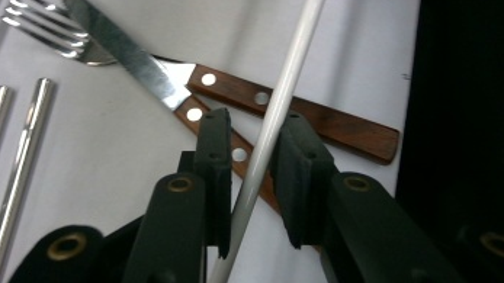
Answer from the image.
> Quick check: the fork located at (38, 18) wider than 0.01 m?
yes
